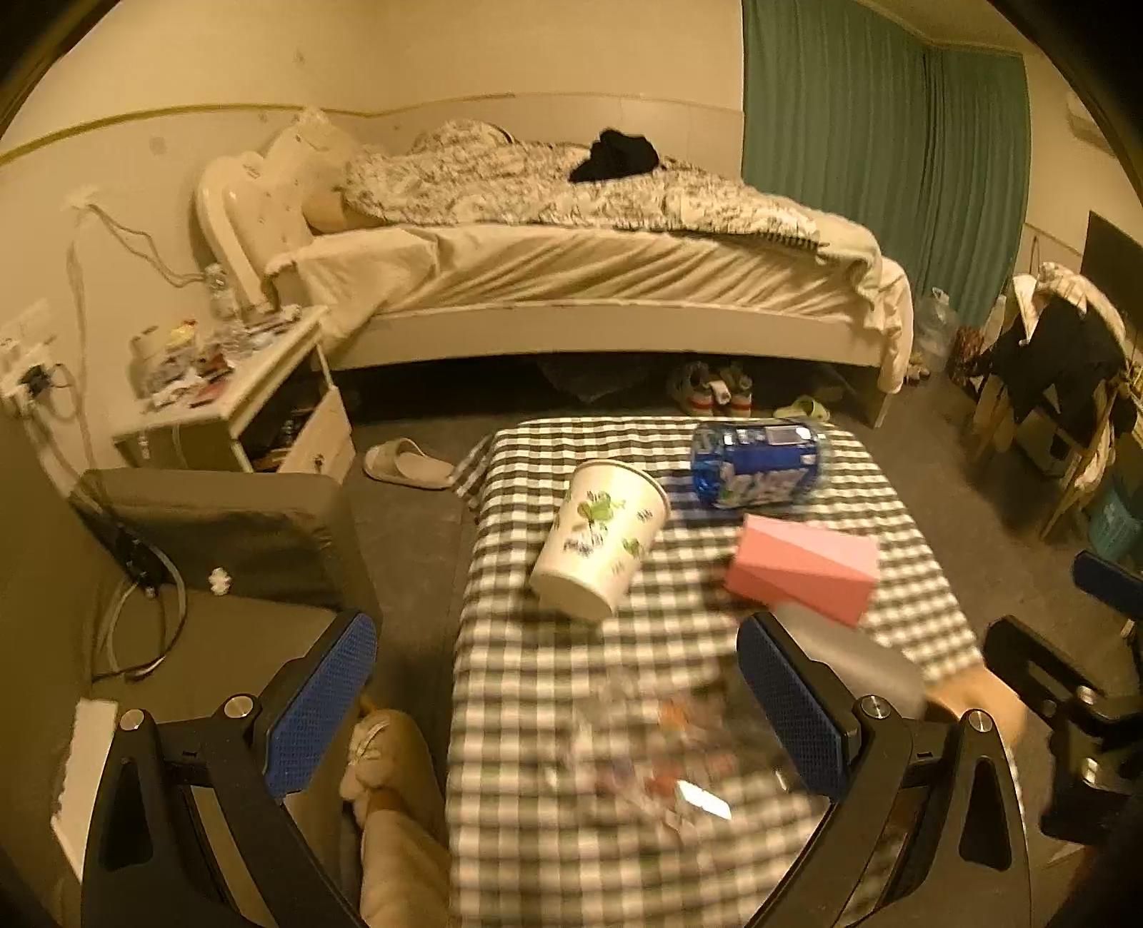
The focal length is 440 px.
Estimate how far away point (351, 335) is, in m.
1.057
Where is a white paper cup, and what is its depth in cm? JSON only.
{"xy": [609, 520], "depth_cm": 25.4}
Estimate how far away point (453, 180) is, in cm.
118.6
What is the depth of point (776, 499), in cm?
32.1
